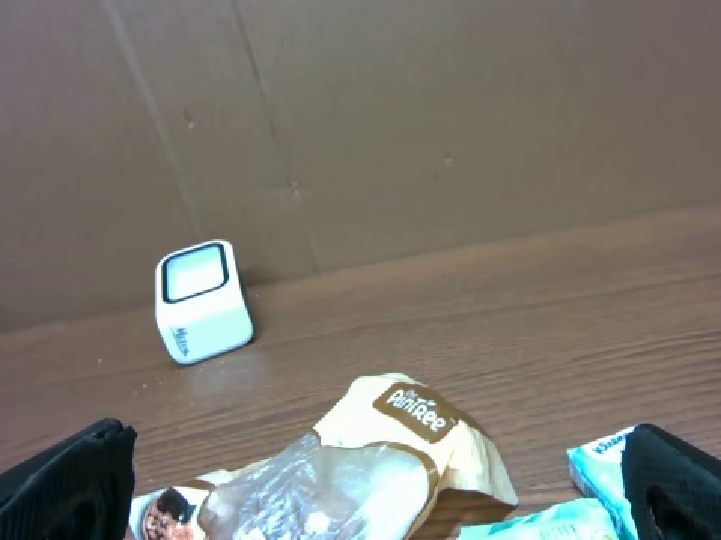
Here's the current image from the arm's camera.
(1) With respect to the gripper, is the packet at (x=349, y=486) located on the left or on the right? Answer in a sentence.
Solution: To line up with the packet at (x=349, y=486), the gripper must shift left.
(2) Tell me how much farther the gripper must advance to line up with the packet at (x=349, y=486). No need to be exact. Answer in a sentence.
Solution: Projected onto the approach axis, the distance from the fingertips to the packet at (x=349, y=486) comes to 134 millimetres.
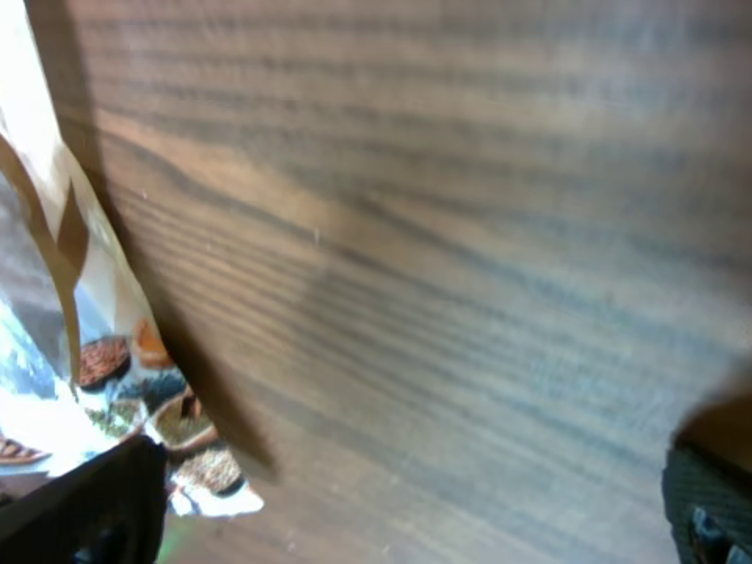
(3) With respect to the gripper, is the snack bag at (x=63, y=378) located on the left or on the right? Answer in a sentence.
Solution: To line up with the snack bag, the gripper must shift left.
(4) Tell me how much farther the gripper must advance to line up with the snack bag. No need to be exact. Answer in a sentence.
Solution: Projected onto the approach axis, the distance from the fingertips to the snack bag comes to 38 millimetres.
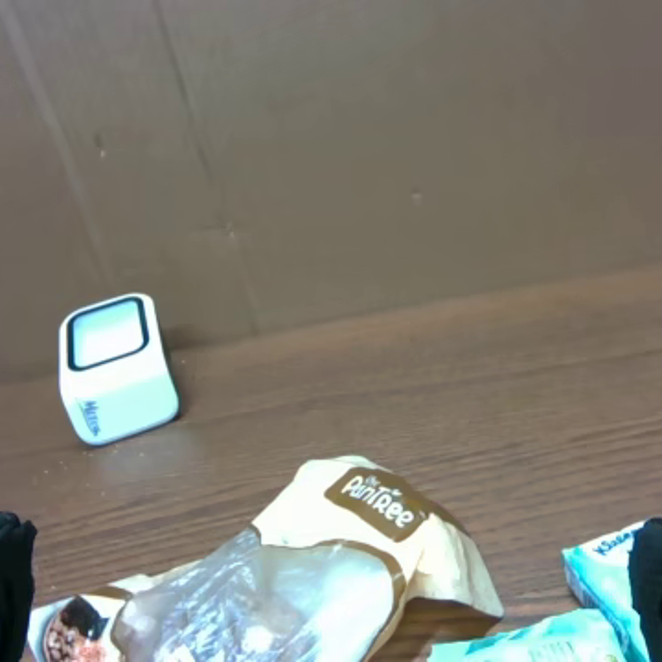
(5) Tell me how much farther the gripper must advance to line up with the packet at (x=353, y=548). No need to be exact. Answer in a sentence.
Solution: Projected onto the approach axis, the distance from the fingertips to the packet at (x=353, y=548) comes to 156 millimetres.
